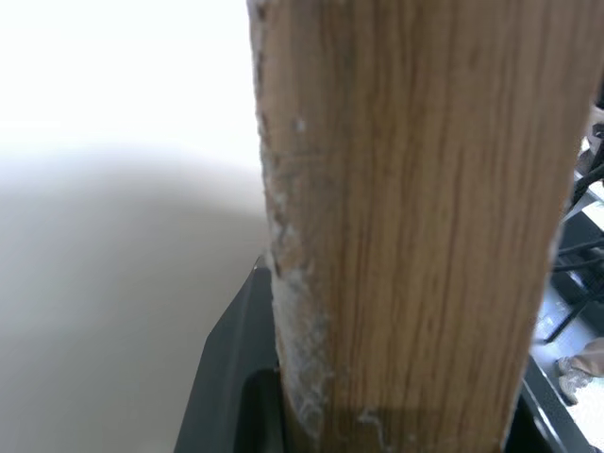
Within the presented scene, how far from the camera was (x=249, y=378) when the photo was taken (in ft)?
0.20

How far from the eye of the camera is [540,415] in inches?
2.35

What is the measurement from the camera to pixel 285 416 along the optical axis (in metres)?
0.06

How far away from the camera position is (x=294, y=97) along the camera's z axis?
4.1 cm

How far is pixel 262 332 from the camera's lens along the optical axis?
65mm

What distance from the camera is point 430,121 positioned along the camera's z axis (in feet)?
0.13

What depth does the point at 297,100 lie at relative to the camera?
0.04m

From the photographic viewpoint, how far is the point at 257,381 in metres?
0.06

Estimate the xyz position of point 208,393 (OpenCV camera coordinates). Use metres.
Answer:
(-0.015, 0.026, 0.059)

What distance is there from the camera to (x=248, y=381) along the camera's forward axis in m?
0.06

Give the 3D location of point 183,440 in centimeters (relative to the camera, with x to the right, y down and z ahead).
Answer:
(-1.7, 3.2, 5.5)

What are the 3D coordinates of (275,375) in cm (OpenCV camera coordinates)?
(-0.4, 2.4, 6.0)
